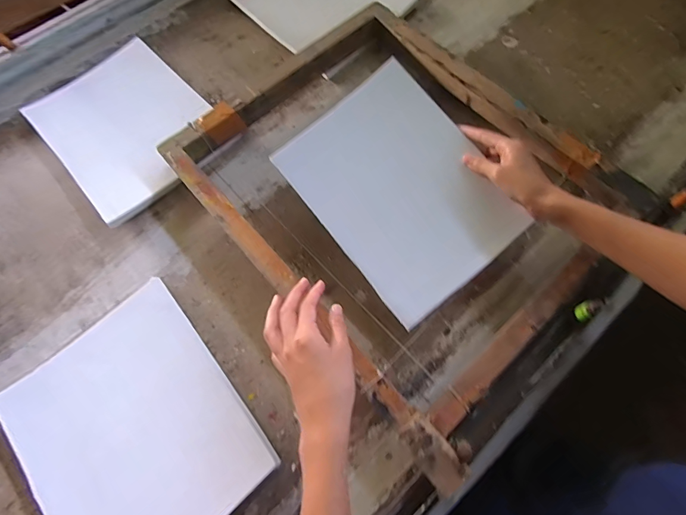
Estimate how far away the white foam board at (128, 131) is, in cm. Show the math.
Edge pixels: (69, 173), (187, 82)
Actual size ~ 22.1 cm
Size in the image = sqrt((187 - 69)**2 + (173 - 82)**2) = 149 px
Focal length ~ 390 px
Depth = focal length * actual size / size in the image = 390 * 22.1 / 149 = 57.8 cm
